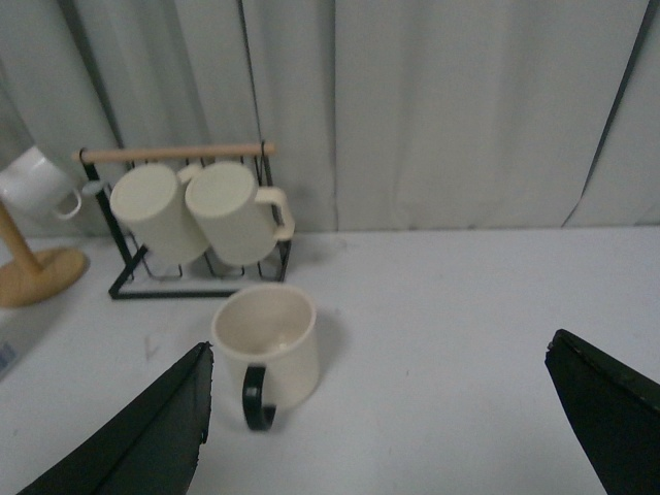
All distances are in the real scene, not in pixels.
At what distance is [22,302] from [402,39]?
57.3 cm

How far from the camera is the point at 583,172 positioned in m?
0.543

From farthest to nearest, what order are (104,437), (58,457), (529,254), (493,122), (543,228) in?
(543,228)
(529,254)
(493,122)
(58,457)
(104,437)

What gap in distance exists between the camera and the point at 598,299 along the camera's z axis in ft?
1.624

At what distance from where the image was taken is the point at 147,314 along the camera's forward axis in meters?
0.512

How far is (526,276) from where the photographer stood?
1.750ft

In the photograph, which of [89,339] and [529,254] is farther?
[529,254]

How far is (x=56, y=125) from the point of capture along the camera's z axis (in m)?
0.523

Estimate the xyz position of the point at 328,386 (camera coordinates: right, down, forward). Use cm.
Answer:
(-0.2, 13.5, 41.3)

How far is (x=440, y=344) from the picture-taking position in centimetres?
45.1

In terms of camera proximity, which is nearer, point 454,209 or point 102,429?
point 102,429

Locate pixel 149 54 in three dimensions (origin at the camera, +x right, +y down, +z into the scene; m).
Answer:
(-0.209, -0.228, 0.468)

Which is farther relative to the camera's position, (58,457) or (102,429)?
(58,457)

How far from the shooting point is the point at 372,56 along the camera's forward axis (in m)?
0.457

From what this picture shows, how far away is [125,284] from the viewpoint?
0.556m

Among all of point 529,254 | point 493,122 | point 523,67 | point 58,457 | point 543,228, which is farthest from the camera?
point 543,228

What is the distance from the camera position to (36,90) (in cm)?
49.6

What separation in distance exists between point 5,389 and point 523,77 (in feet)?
2.170

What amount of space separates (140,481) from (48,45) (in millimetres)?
562

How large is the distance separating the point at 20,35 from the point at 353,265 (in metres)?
0.475

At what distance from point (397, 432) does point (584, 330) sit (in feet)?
0.828

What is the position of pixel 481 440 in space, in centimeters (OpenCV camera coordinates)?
(13.2, 16.5, 35.8)

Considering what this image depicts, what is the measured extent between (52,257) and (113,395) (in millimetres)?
310
